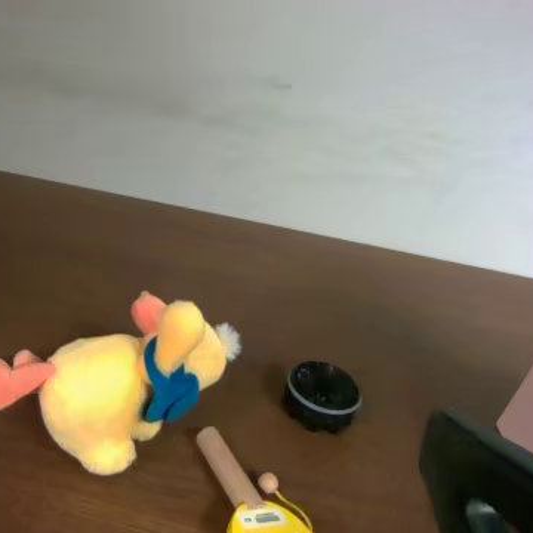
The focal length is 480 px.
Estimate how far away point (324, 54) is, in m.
0.526
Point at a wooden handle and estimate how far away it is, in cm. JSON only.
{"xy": [242, 481], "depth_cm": 27.2}
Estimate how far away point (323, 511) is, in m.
0.277
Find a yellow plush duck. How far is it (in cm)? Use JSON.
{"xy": [116, 391], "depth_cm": 26.4}
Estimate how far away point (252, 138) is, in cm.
58.0
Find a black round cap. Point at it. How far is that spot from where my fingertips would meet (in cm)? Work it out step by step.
Where the fingertips would meet: pixel (194, 437), depth ≈ 9.5 cm
Black round cap: pixel (323, 396), depth ≈ 34.2 cm
Forward = object depth − fingertip depth = 34.2 − 9.5 = 24.7 cm
Right of the fingertips ≈ 8.9 cm
Down from the fingertips ≈ 5.8 cm
Distance = √(forward² + right² + down²) = √(24.7² + 8.9² + 5.8²) = 26.9 cm
